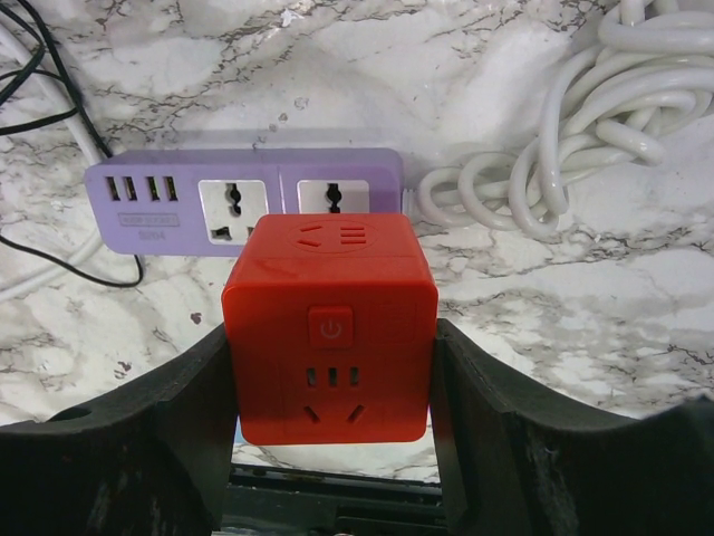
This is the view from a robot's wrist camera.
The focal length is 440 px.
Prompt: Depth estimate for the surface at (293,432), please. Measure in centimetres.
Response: Approximately 13.3 centimetres.

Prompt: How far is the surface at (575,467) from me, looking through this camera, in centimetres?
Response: 4.9 centimetres from the camera.

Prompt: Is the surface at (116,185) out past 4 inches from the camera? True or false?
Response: True.

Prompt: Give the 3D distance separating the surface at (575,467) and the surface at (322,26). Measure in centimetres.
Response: Roughly 20.7 centimetres.

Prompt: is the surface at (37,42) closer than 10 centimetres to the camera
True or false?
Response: False.

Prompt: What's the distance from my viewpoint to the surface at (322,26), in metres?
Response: 0.201 metres or so.

